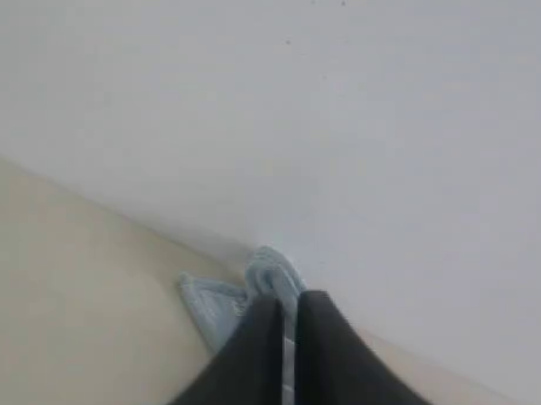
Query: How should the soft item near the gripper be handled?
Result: It should be pinched gently by a raised fold and lifted slowly.
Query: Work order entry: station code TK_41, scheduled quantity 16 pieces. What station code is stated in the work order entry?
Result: TK_41
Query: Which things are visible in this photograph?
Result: A crumpled light blue-grey cloth, dark gripper fingers, a beige surface and a pale, plain surface are visible.
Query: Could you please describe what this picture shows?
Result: The picture shows a slightly blurry view of dark gripper fingers in front of a crumpled blue-grey cloth, which lies on a beige surface beside a plain, pale area.
Query: Which one is farther, camera-wise: the point at 113,306 or the point at 55,146?
Result: The point at 55,146.
